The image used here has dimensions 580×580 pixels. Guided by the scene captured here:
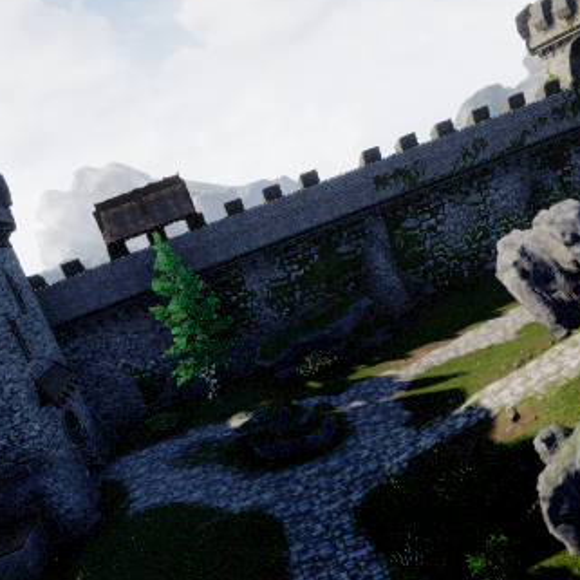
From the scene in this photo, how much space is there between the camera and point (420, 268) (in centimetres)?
4214

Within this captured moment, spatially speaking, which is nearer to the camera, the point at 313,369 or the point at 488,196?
the point at 313,369

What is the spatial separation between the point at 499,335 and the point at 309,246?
48.5 feet

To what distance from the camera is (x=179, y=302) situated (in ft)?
99.3

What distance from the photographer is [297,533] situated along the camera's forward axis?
18167 millimetres

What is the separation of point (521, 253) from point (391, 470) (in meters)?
9.45

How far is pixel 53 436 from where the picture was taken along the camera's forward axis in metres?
25.9

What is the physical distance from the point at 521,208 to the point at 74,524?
36.0 metres

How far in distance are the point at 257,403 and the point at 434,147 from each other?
2159 cm

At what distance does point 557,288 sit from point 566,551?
34.1ft

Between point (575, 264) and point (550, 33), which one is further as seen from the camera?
point (550, 33)

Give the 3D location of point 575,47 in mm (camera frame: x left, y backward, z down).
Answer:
(-21019, -46211, -17594)

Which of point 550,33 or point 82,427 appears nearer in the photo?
point 82,427

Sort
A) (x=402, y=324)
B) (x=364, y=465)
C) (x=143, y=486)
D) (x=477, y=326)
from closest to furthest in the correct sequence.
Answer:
1. (x=364, y=465)
2. (x=143, y=486)
3. (x=477, y=326)
4. (x=402, y=324)

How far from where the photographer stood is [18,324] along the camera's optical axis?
27733 millimetres

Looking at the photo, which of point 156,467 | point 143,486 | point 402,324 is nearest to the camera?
point 143,486

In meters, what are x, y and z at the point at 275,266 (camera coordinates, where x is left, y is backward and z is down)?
(1.07, -40.00, -1.41)

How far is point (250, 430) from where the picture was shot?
24.8m

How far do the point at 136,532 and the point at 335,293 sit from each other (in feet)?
76.1

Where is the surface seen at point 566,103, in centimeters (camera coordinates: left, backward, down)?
(-1898, -4264, -1255)

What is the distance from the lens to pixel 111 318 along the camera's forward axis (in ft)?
125

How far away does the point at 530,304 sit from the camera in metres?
21.8

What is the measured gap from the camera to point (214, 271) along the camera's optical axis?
38795 millimetres
